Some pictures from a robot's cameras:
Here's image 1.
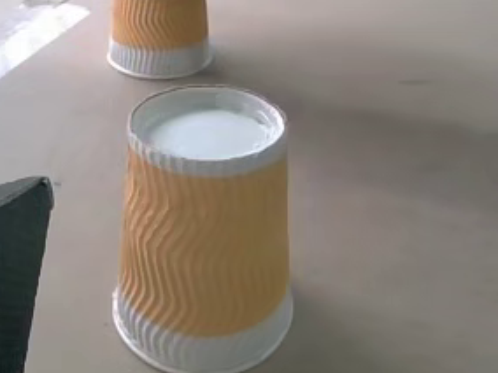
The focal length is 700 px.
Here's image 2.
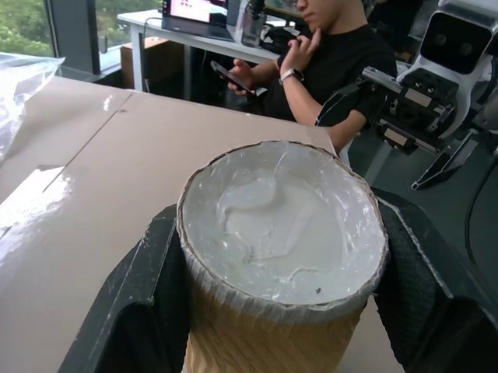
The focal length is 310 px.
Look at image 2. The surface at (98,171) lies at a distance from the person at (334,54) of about 766 millimeters.
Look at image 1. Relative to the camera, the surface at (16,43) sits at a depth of 485 millimeters.
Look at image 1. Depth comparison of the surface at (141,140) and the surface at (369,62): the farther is the surface at (369,62).
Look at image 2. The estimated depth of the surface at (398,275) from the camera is 69 millimeters.
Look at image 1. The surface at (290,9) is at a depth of 551 millimeters.
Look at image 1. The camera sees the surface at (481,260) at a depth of 313 millimeters.
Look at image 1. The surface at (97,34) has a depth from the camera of 502 millimeters.
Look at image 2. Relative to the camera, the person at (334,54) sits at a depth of 896 millimeters.
